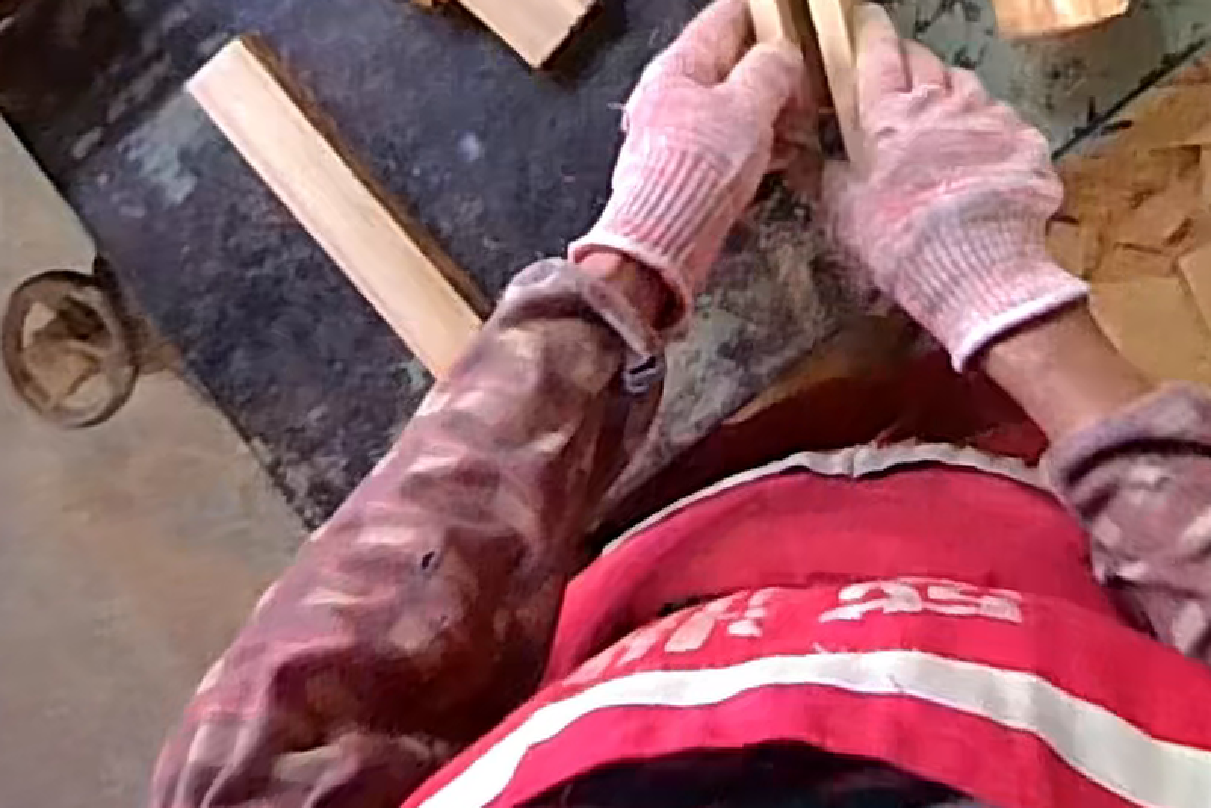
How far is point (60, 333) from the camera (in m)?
0.714
